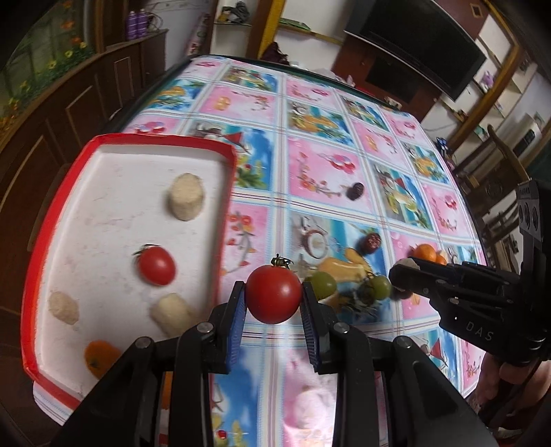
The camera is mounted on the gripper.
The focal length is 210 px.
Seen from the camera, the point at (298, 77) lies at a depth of 0.464 metres.
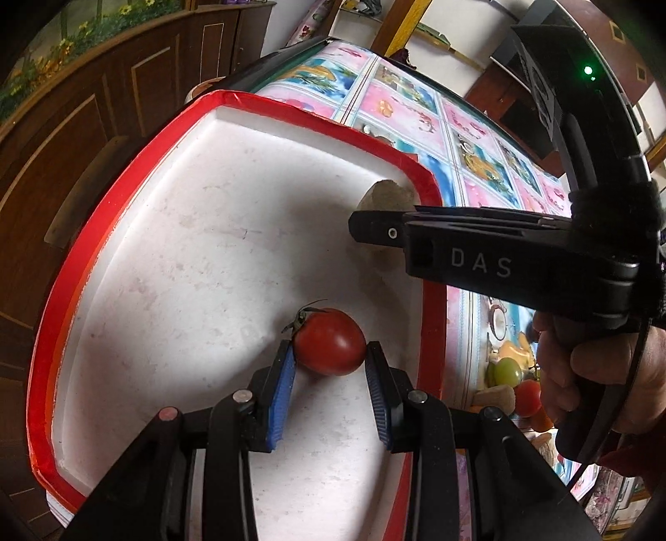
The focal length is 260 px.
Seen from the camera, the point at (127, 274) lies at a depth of 0.111 metres.
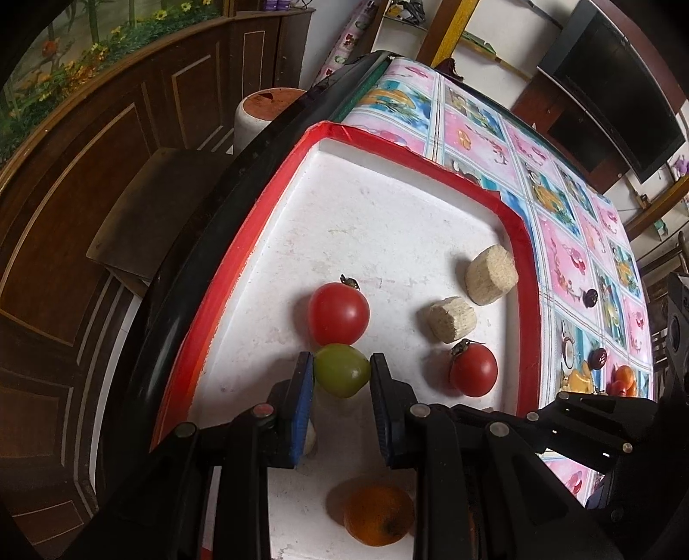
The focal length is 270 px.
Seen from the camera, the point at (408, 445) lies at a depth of 0.067 metres.
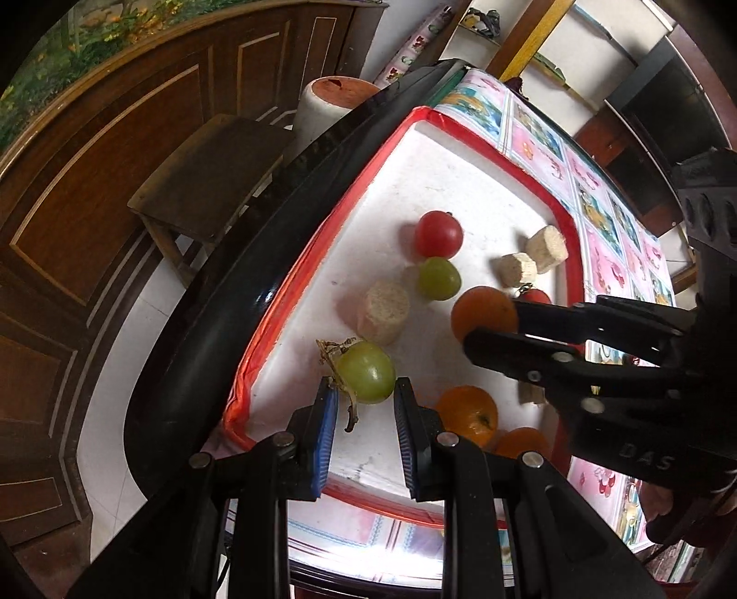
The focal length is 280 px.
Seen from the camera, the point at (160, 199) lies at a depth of 0.421 metres.
